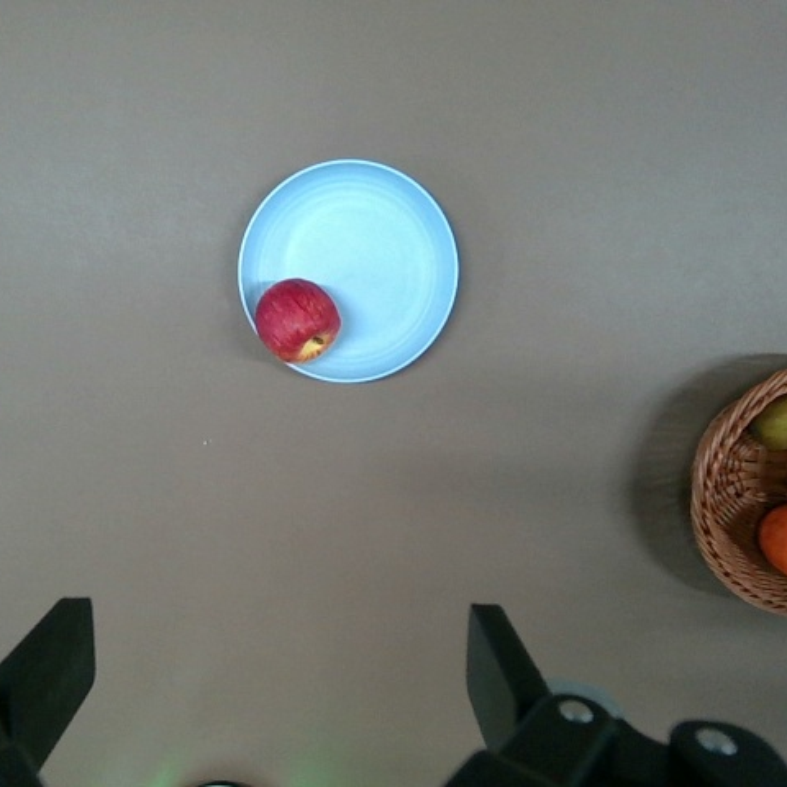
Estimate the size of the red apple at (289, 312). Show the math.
Real size ≈ 7.1 cm
Edge pixels: (267, 290), (325, 348)
Size in pixels = √((325 − 267)² + (348 − 290)²) = 82 px
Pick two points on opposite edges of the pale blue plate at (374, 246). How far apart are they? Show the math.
Real size ≈ 20.0 cm
Edge pixels: (276, 189), (426, 350)
Size in pixels = √((426 − 276)² + (350 − 189)²) = 220 px
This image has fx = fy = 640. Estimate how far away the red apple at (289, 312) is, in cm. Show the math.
Distance from the camera = focal length × real size ÷ size in pixels = 640 × 7.1 ÷ 82 = 55.4 cm
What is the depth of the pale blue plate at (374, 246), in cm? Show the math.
Distance from the camera = focal length × real size ÷ size in pixels = 640 × 20.0 ÷ 220 = 58.2 cm
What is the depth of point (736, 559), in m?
0.594
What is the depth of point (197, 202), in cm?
59.5
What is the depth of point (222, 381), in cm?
62.5
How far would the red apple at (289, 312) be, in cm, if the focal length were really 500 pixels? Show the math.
Distance from the camera = focal length × real size ÷ size in pixels = 500 × 7.1 ÷ 82 = 43.3 cm
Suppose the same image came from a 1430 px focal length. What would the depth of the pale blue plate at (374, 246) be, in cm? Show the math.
Distance from the camera = focal length × real size ÷ size in pixels = 1430 × 20.0 ÷ 220 = 130.0 cm
